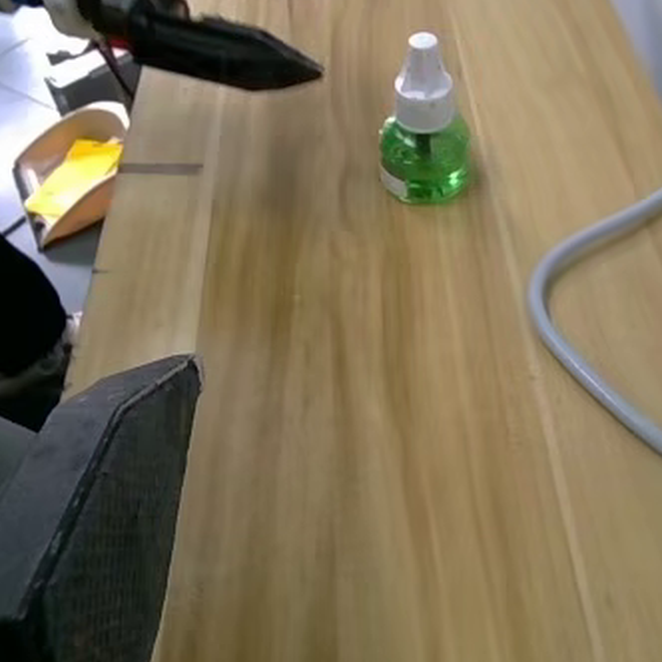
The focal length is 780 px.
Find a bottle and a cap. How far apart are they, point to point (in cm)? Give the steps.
Bottle: at (425, 136), depth: about 36.6 cm
Cap: at (425, 86), depth: about 35.1 cm
Difference in the image plane: about 2.0 cm
Depth difference = 36.6 - 35.1 = 1.5 cm
Distance = sqrt(difference in the image plane^2 + depth difference^2) = sqrt(2.0^2 + 1.5^2) = 2.5 cm
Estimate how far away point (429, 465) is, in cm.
29.3
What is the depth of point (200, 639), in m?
0.26
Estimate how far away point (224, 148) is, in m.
0.42
